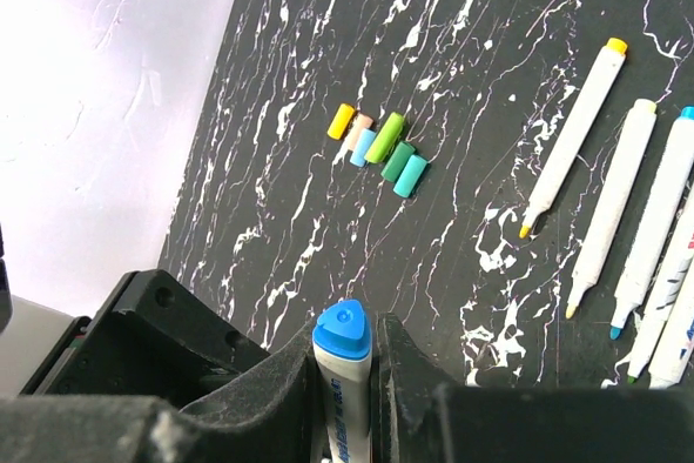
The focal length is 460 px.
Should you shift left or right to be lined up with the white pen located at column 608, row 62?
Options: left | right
right
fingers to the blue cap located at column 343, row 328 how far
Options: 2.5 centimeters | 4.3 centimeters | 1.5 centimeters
4.3 centimeters
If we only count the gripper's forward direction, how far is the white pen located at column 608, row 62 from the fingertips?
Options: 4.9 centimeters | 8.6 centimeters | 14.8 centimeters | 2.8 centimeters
14.8 centimeters
